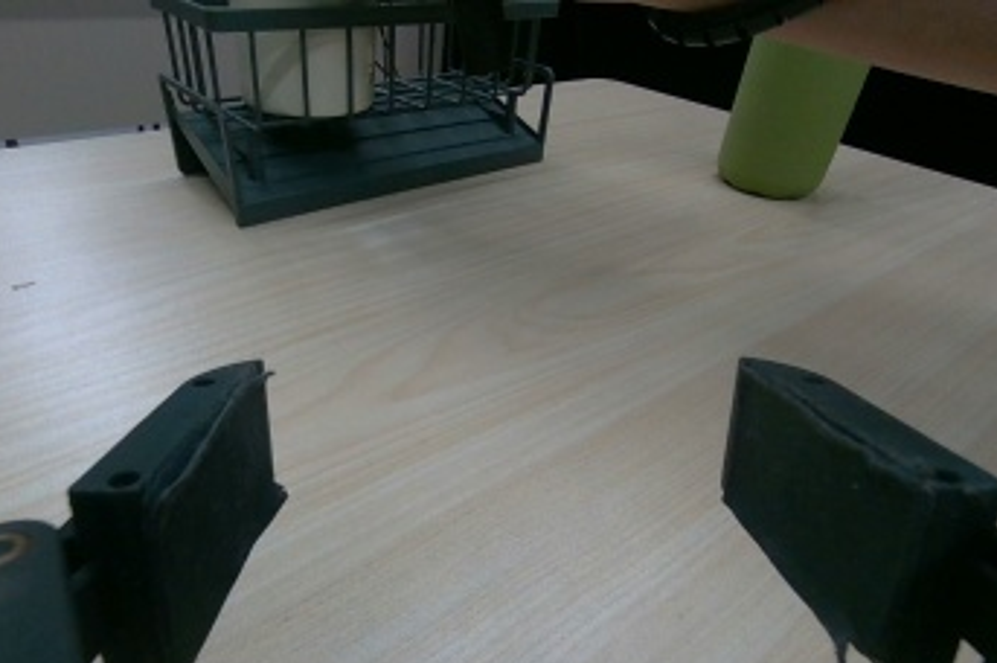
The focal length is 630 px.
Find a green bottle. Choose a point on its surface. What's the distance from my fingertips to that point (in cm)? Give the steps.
Where the fingertips would meet: pixel (504, 391), depth: about 11.4 cm
Green bottle: pixel (797, 88), depth: about 39.0 cm
Ahead = object depth - fingertip depth = 39.0 - 11.4 = 27.6 cm
Right of the fingertips: about 20.6 cm
Down from the fingertips: about -17.0 cm
Straight-line distance = sqrt(ahead^2 + right^2 + down^2) = sqrt(27.6^2 + 20.6^2 + (-17.0)^2) = 38.4 cm
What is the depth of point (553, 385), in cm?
24.5
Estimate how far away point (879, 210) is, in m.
0.435
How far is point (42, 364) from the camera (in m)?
0.234
